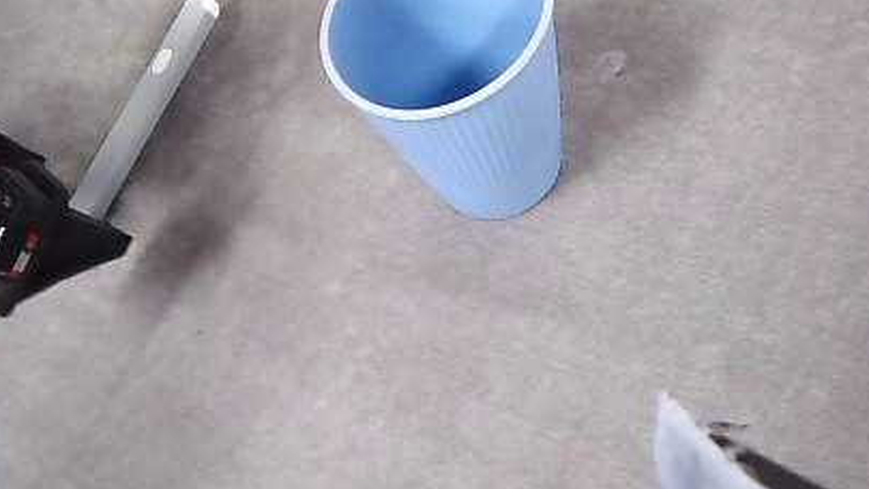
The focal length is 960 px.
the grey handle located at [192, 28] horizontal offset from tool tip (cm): 7.2 left
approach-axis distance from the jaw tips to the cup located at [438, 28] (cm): 27.8
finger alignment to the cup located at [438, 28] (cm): 4.2 right, 1.6 up
